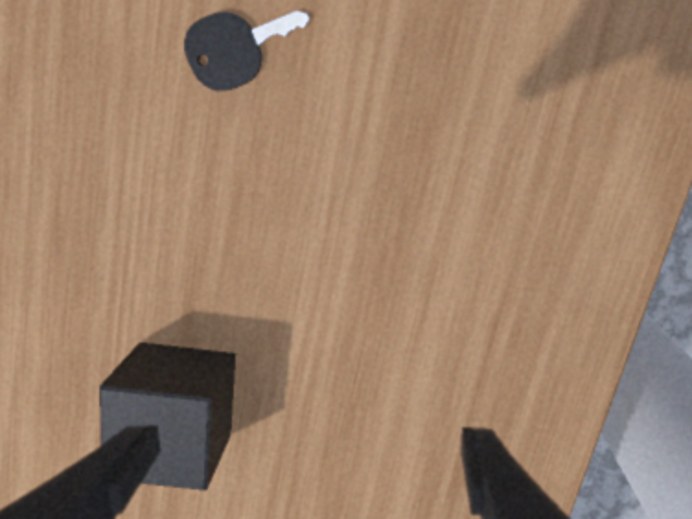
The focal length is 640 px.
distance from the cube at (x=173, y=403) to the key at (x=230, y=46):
13.2cm
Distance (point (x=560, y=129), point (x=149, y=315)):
18.3cm
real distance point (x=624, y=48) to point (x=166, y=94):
17.2cm
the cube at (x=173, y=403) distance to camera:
24.1cm
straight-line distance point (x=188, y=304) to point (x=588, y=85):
18.1cm
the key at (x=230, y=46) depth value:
23.8cm
